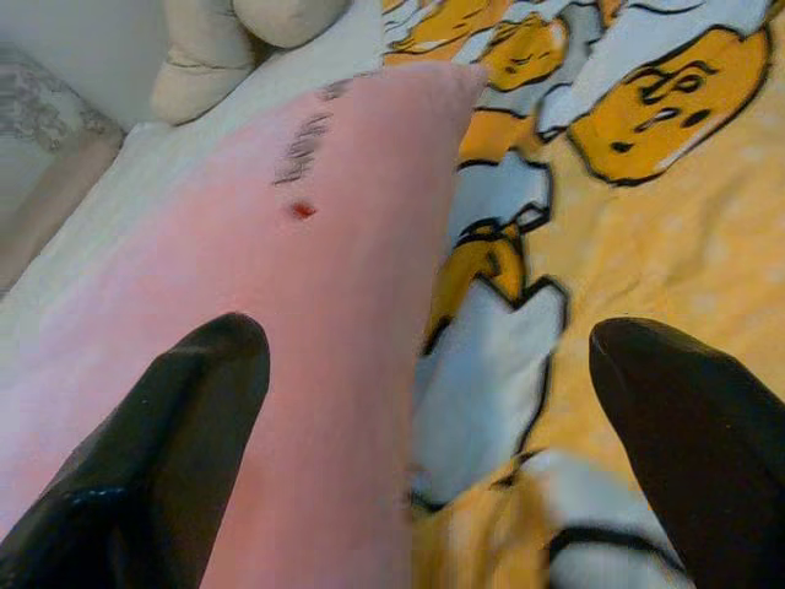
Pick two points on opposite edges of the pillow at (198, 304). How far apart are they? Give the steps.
Actual span ≈ 15.3 cm
Opposite edges: (77, 286), (420, 338)
Span in pixels = √((420 - 77)² + (338 - 286)²) = 347 px
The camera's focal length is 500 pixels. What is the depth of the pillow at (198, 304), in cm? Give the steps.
Distance from the camera = focal length × actual span / span in pixels = 500 × 15.3 / 347 = 22.0 cm
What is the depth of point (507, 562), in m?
0.149
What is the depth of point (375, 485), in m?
0.169
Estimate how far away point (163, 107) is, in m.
1.004
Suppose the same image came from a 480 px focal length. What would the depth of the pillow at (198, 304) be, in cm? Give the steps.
Distance from the camera = focal length × actual span / span in pixels = 480 × 15.3 / 347 = 21.2 cm
